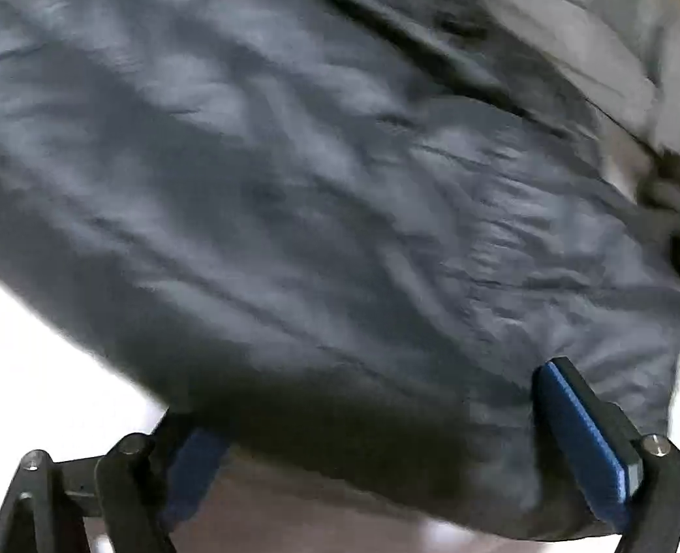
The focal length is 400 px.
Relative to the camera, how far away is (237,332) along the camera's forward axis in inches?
3.75

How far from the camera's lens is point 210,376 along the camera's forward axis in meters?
0.093

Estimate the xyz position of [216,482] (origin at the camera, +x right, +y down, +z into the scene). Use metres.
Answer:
(-0.039, 0.062, 0.106)

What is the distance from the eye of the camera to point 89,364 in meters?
0.105

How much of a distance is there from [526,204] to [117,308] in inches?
5.17

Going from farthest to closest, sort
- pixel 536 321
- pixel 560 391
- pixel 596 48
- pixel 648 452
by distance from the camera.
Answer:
pixel 596 48 > pixel 536 321 > pixel 560 391 > pixel 648 452

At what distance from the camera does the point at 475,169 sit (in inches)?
5.05

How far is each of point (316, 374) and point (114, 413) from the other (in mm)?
66

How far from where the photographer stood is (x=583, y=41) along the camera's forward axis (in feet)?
1.232

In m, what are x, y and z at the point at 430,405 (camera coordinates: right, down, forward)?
(0.023, 0.034, 0.099)

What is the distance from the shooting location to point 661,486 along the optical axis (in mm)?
51

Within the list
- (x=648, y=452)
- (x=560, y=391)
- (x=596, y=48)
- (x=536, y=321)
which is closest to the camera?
(x=648, y=452)

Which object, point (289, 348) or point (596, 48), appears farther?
point (596, 48)

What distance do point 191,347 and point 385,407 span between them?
0.050 metres

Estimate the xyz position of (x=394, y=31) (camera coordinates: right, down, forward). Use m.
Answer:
(0.021, -0.108, 0.152)

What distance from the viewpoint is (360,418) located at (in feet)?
0.316

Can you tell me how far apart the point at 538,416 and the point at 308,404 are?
0.067 m

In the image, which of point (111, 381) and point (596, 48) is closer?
point (111, 381)

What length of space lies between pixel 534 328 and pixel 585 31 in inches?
19.12

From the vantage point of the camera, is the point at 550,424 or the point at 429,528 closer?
the point at 550,424

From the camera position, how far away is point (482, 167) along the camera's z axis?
0.422 ft

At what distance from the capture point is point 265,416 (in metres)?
0.094

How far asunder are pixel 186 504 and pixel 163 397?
0.031 metres
